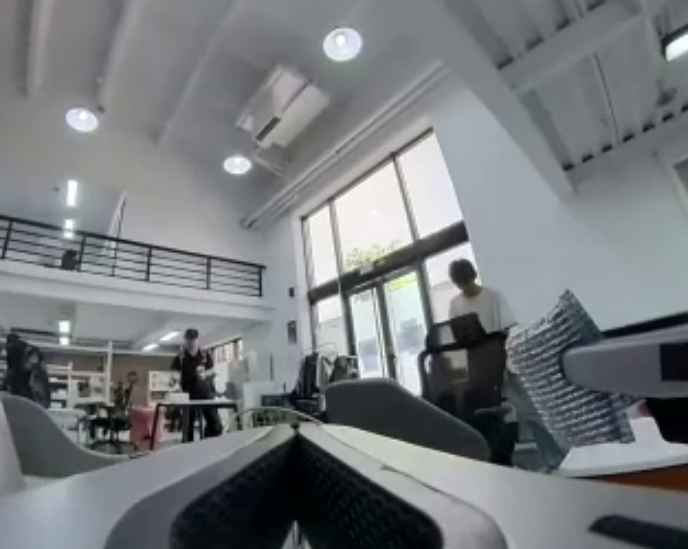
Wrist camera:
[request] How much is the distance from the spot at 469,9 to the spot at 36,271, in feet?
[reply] 18.4 ft
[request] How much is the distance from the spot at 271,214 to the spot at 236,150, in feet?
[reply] 4.5 ft
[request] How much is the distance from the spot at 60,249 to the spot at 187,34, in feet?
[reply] 12.4 ft
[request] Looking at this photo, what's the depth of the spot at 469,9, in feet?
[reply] 4.8 ft
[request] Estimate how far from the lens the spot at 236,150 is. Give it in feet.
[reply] 18.5 ft
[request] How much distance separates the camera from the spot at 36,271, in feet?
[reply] 11.6 ft
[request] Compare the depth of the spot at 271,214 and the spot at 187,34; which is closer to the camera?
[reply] the spot at 187,34
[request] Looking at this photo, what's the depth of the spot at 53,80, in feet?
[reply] 12.0 ft
